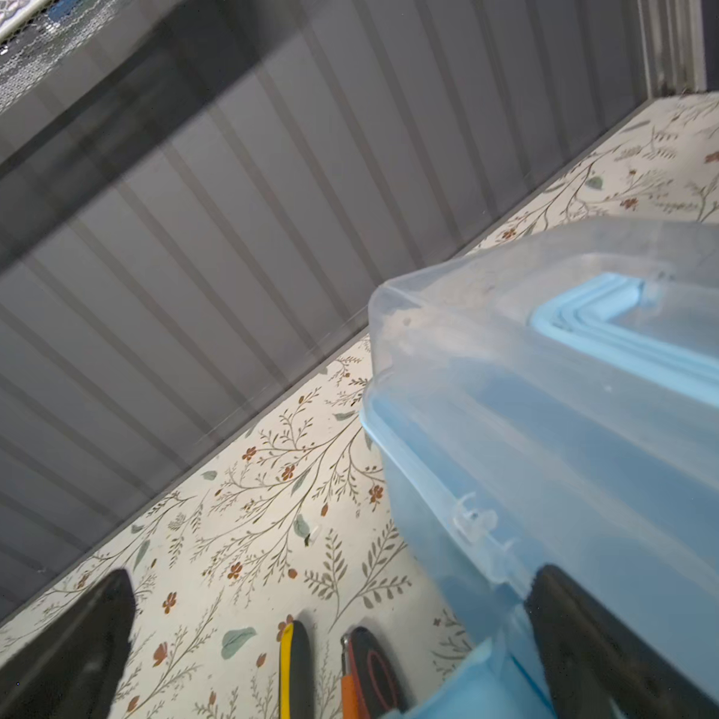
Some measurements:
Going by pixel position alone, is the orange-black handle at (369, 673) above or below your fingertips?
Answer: In the image, the orange-black handle at (369, 673) is below the fingertips.
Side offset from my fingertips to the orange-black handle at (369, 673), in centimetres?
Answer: Close to 2.1 centimetres right.
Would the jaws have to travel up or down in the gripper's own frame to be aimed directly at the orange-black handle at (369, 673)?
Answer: The gripper should go down.
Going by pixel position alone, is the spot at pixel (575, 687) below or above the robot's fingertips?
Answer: The spot at pixel (575, 687) appears below the robot's fingertips in the photo.
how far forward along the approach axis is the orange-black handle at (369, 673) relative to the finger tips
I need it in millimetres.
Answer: Looks like 61 millimetres.
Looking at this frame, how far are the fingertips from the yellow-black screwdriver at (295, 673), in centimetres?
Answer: 19.3 centimetres.
